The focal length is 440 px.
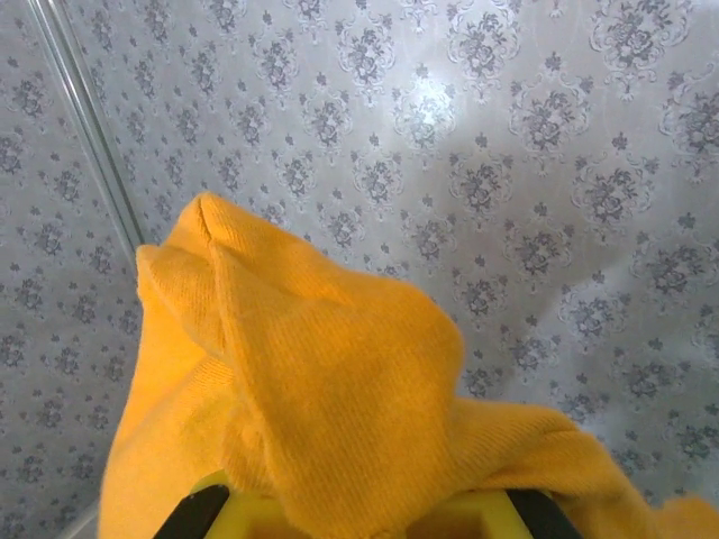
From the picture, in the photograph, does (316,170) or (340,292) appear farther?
(316,170)

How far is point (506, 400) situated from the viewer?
0.549m

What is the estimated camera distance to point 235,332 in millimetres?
71

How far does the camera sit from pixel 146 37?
1.842ft

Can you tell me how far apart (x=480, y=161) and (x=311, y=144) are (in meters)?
0.199

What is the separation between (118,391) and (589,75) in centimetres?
86.0

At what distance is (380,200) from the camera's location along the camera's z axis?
0.505m

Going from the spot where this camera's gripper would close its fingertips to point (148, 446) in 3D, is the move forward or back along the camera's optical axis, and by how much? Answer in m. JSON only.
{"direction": "forward", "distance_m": 0.021}

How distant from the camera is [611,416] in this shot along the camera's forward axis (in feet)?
1.591

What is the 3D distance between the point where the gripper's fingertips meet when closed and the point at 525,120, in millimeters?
372

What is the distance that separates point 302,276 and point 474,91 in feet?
1.229

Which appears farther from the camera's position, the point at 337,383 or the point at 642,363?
the point at 642,363

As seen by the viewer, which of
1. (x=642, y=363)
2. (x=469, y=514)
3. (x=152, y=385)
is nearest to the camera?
(x=469, y=514)

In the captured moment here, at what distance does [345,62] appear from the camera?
1.469ft

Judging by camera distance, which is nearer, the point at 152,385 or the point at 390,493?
the point at 390,493

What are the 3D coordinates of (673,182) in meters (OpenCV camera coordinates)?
(0.256, -0.072, 0.356)

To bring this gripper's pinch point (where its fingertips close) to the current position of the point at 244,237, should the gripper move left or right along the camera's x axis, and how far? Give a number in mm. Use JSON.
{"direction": "left", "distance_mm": 24}

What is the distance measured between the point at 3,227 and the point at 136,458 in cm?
66.6

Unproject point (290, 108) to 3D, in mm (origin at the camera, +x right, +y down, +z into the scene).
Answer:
(-82, -187, 506)

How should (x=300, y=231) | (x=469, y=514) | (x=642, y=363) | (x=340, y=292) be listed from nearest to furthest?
(x=469, y=514) < (x=340, y=292) < (x=642, y=363) < (x=300, y=231)

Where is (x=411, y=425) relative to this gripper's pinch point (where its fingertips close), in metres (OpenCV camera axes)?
(0.007, -0.012, -0.027)

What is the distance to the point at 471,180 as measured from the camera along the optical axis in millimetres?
440

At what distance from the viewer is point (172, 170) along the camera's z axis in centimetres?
65.9

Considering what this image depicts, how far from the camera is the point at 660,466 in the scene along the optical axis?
484 millimetres

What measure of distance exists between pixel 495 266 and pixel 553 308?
0.073 m

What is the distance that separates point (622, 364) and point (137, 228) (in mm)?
748

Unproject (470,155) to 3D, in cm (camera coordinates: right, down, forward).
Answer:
(10.7, -11.2, 43.0)
